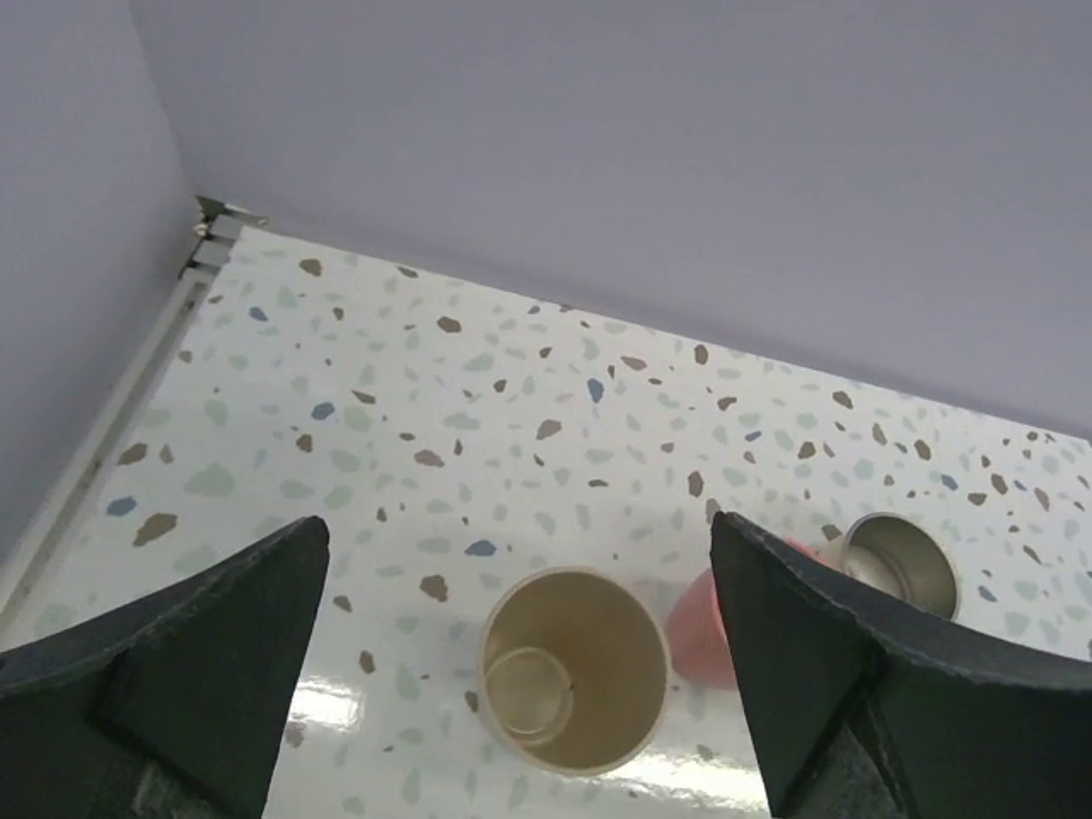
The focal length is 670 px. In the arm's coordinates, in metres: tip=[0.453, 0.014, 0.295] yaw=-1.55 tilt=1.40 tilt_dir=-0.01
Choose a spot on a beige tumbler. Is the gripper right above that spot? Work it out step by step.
Beige tumbler: pixel (574, 652)
Going straight down, the gripper lands at: (450, 711)
Gap right in the image ≈ 0.069 m
Gap up in the image ≈ 0.031 m
Image right, in the arm's axes = (cos(yaw), sin(yaw)) = (cos(-1.55), sin(-1.55)) = (0.021, -1.000)
Image up, in the arm's axes = (-sin(yaw), cos(yaw)) = (1.000, 0.021)
Move = gap right × image right + gap up × image up = 0.069 × (0.021, -1.000) + 0.031 × (1.000, 0.021) = (0.032, -0.068) m
Goal = tip + move = (0.453, 0.014) + (0.032, -0.068) = (0.485, -0.054) m
Length of the move = √(0.032² + (-0.068)²) = 0.075 m
Lined up (within 0.02 m)? 0.075 ≥ 0.02, so no
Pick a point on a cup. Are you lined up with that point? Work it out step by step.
Cup: pixel (889, 553)
Going straight down, the gripper lands at: (450, 711)
Gap right in the image ≈ 0.282 m
Gap up in the image ≈ 0.096 m
Image right, in the arm's axes = (cos(yaw), sin(yaw)) = (cos(-1.55), sin(-1.55)) = (0.021, -1.000)
Image up, in the arm's axes = (-sin(yaw), cos(yaw)) = (1.000, 0.021)
Move = gap right × image right + gap up × image up = 0.282 × (0.021, -1.000) + 0.096 × (1.000, 0.021) = (0.102, -0.280) m
Goal = tip + move = (0.453, 0.014) + (0.102, -0.280) = (0.555, -0.266) m
Length of the move = √(0.102² + (-0.280)²) = 0.298 m
Lined up (within 0.02 m)? 0.298 ≥ 0.02, so no
